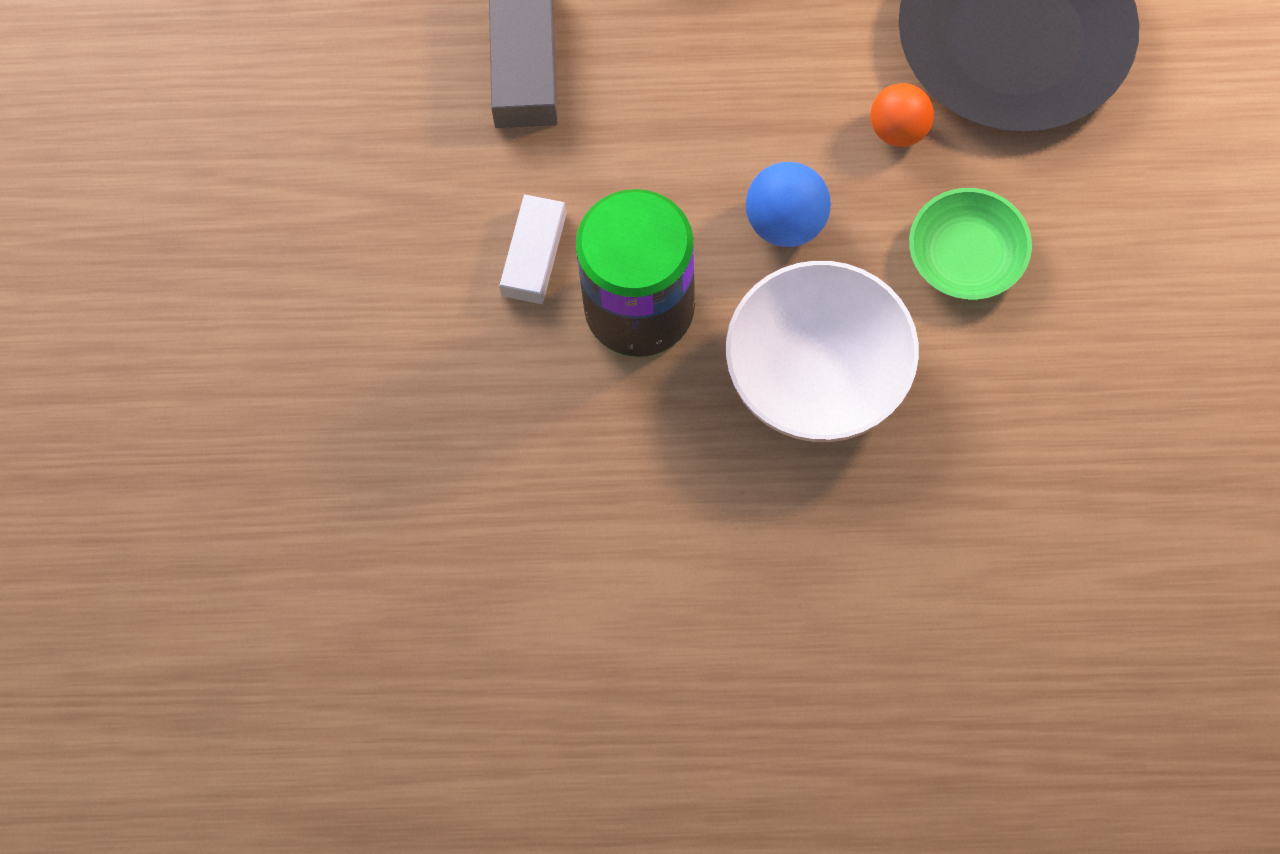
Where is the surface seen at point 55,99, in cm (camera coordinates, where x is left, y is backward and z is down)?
(40.9, -163.1, -22.9)

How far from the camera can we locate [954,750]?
4.778ft

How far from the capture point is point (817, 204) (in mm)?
1534

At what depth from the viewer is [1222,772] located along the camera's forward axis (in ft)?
4.747

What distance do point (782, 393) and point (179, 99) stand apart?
473mm

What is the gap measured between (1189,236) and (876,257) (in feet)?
0.692

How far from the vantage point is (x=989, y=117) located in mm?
1586

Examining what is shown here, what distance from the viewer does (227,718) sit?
58.15 inches

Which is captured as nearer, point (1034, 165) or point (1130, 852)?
point (1130, 852)

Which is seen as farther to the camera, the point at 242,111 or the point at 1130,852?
the point at 242,111

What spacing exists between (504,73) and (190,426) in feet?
1.051

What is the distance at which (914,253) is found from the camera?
1553 mm

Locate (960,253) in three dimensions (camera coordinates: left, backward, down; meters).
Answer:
(-0.215, -1.567, -0.117)

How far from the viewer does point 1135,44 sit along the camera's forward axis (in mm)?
1599

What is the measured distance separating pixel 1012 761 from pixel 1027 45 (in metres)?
0.503

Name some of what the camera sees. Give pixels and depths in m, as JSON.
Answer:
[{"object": "can", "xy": [636, 272], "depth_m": 1.454}, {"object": "block", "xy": [533, 249], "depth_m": 1.561}]

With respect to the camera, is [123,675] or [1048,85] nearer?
[123,675]

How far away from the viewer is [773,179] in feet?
5.034
